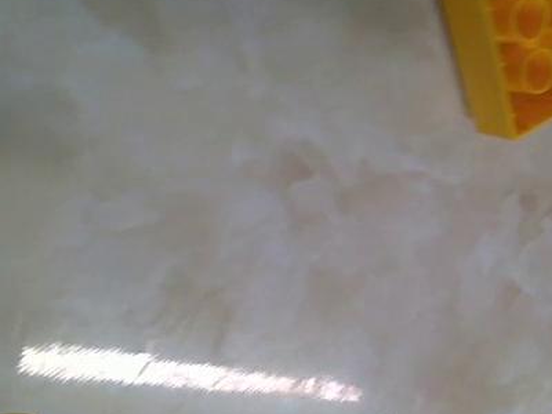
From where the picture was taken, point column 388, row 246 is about 7.4 in away.
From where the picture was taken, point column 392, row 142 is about 7.0 in away.
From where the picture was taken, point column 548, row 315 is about 8.7 in away.
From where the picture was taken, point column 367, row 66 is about 6.7 in away.
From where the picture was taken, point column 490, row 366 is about 8.7 in away.
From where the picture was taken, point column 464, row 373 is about 8.5 in away.
